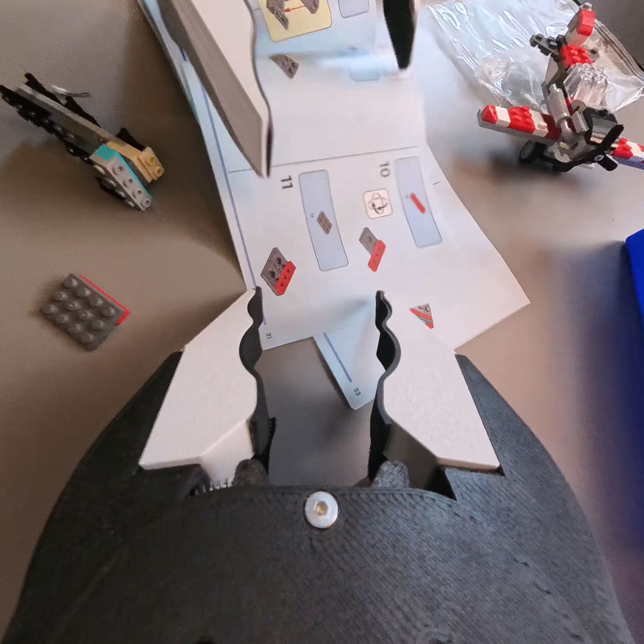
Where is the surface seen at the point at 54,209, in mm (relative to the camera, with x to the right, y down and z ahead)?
(-146, -61, 152)

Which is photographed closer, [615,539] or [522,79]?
[615,539]

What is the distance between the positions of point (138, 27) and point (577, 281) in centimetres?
33.2

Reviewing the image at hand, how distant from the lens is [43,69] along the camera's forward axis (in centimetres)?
16.9

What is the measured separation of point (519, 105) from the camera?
0.645 ft

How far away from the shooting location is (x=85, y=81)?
17.1 cm

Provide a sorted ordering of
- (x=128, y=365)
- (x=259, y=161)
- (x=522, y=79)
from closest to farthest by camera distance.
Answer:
(x=259, y=161), (x=128, y=365), (x=522, y=79)

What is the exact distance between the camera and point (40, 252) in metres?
0.147

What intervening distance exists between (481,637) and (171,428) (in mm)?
67

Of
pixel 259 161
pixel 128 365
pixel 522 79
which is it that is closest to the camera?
pixel 259 161

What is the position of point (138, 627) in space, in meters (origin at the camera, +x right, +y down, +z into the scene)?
(-0.025, 0.042, 0.039)

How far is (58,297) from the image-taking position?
13.6 centimetres

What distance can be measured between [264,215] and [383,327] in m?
0.102

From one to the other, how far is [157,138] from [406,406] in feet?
0.666

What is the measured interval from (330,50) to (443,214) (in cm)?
12.2

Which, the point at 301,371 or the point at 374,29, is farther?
the point at 374,29

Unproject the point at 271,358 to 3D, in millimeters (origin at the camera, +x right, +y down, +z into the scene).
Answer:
(-26, 20, 148)

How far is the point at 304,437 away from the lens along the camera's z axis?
14.1 centimetres

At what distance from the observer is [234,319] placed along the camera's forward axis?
10.7 centimetres

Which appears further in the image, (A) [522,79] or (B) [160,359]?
(A) [522,79]

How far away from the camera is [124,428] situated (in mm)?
68

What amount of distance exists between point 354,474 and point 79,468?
0.114m

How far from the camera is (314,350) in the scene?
0.151 meters
